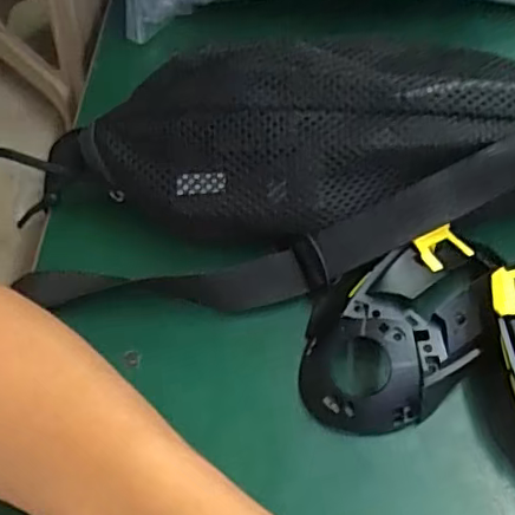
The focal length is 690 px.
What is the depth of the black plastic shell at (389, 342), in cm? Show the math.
Opposite edges: (397, 248), (397, 431)
Physical size ≈ 8.5 cm
Size in the image = 431 − 248 = 183 px
Depth = focal length × physical size / size in the image = 690 × 8.5 / 183 = 32.0 cm
